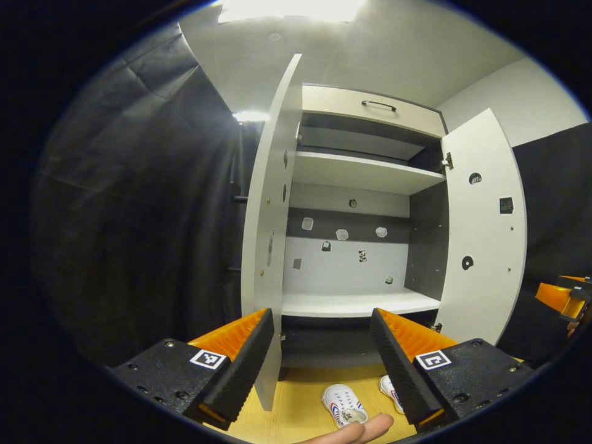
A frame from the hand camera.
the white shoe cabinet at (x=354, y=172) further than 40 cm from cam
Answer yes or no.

yes

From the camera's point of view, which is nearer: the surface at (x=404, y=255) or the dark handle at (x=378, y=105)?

dark handle at (x=378, y=105)

